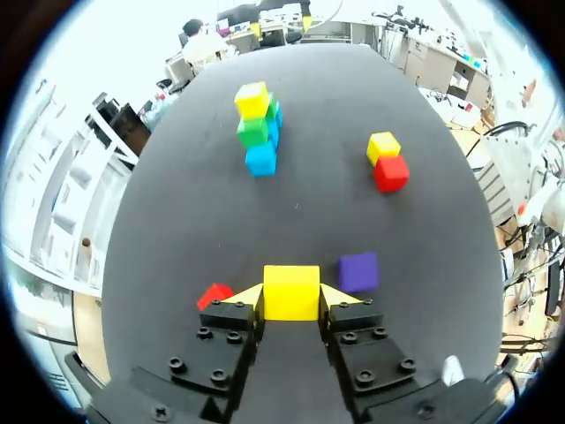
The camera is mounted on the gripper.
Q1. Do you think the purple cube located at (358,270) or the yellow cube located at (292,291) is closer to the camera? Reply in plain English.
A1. Pretty sure it's the yellow cube.

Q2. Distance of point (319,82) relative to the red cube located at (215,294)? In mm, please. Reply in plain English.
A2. ~427 mm

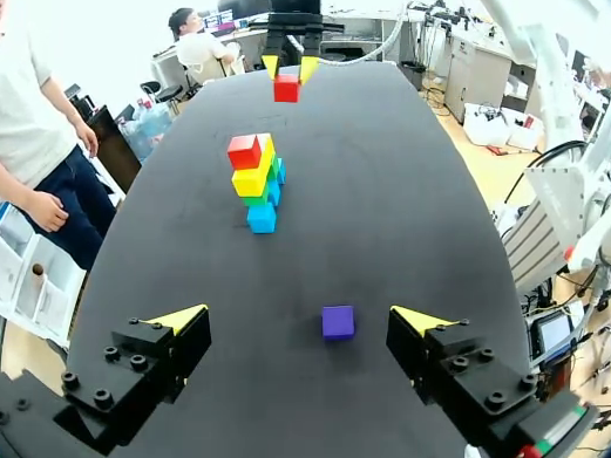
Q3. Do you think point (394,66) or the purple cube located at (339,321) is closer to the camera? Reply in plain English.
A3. Pretty sure it's the purple cube located at (339,321).

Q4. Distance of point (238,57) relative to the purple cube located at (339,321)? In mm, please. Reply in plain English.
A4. ~2338 mm

